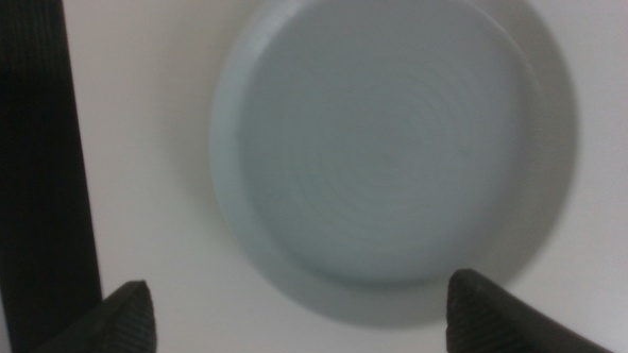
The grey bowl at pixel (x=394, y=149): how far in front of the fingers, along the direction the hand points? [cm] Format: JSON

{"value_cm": 14.6}

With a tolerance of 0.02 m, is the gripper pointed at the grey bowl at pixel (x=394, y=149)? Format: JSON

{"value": false}

